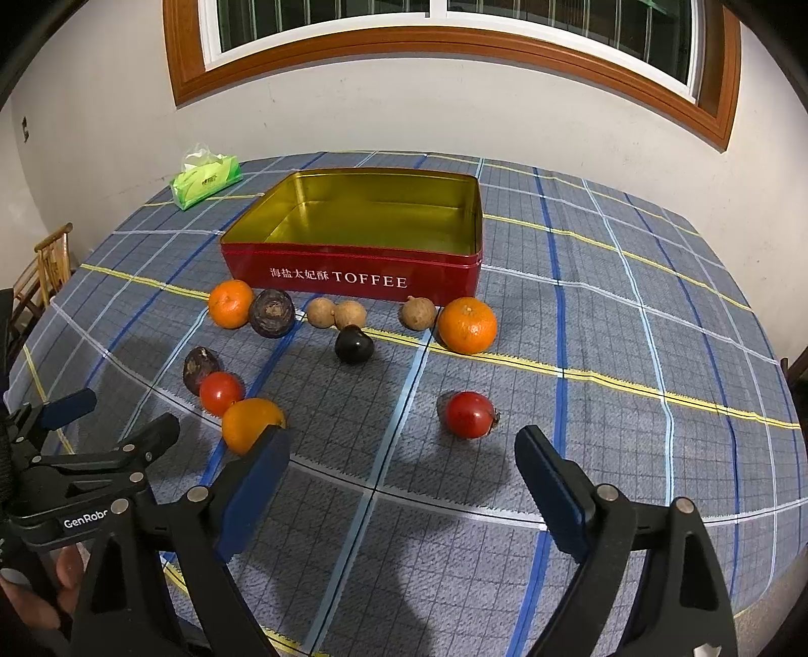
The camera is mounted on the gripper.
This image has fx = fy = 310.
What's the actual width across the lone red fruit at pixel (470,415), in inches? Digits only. 1.1
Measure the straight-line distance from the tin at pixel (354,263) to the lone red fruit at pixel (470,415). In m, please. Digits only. 0.139
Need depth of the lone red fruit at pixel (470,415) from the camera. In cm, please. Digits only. 16.7
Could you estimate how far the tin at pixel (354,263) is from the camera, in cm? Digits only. 22.9
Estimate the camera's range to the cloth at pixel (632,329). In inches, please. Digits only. 9.2
